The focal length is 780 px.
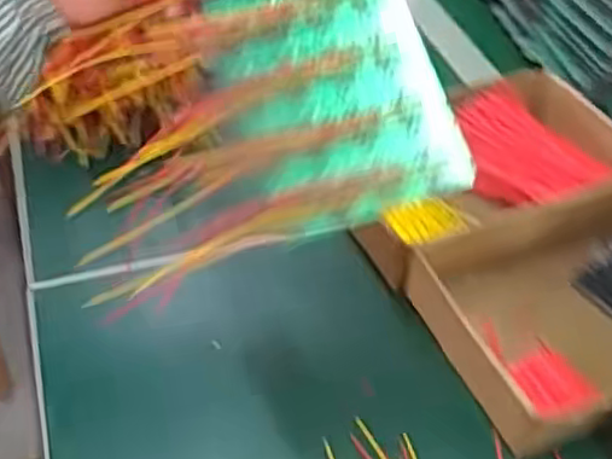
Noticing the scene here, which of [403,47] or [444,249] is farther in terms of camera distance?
[444,249]

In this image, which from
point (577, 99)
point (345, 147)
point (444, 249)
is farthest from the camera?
point (577, 99)

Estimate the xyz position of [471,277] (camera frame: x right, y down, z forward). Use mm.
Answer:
(116, 33, 539)

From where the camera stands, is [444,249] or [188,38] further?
[444,249]

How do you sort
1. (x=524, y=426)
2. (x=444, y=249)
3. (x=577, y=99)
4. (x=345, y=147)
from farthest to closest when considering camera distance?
(x=577, y=99) → (x=444, y=249) → (x=524, y=426) → (x=345, y=147)

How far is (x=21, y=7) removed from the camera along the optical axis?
1.392ft

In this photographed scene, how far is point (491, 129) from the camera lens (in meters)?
0.632

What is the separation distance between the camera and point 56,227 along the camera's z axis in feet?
1.864

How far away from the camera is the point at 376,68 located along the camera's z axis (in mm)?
421

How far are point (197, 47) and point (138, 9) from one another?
4.2cm

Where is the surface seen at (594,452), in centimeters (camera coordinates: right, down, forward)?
(17.1, 13.2, 44.8)

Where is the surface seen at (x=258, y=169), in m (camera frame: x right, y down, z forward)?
(-0.024, -0.031, 0.410)

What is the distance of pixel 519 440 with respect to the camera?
17.80 inches

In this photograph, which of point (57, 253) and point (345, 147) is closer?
point (345, 147)

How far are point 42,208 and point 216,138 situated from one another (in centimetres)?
20.8

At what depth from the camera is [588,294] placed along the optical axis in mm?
544

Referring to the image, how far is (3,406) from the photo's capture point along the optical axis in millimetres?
1382

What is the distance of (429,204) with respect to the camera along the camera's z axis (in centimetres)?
57.4

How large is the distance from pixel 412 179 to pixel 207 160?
107 mm

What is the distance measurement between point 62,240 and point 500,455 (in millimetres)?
330

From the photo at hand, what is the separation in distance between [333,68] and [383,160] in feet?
0.187

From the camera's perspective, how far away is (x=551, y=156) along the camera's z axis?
2.041 ft
